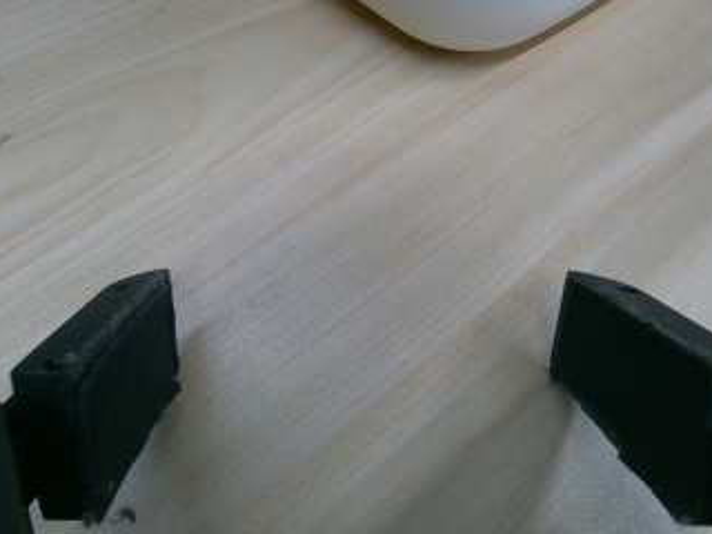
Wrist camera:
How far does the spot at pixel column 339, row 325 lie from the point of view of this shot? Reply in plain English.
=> The spot at pixel column 339, row 325 sits 13.2 cm from the camera.
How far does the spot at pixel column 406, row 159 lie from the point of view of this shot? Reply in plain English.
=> The spot at pixel column 406, row 159 sits 16.0 cm from the camera.
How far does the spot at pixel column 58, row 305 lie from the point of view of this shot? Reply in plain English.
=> The spot at pixel column 58, row 305 sits 12.9 cm from the camera.
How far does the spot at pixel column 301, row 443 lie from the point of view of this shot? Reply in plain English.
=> The spot at pixel column 301, row 443 sits 11.8 cm from the camera.
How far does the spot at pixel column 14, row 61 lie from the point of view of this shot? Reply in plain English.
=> The spot at pixel column 14, row 61 sits 17.1 cm from the camera.
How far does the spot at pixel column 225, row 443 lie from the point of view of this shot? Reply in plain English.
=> The spot at pixel column 225, row 443 sits 11.7 cm from the camera.
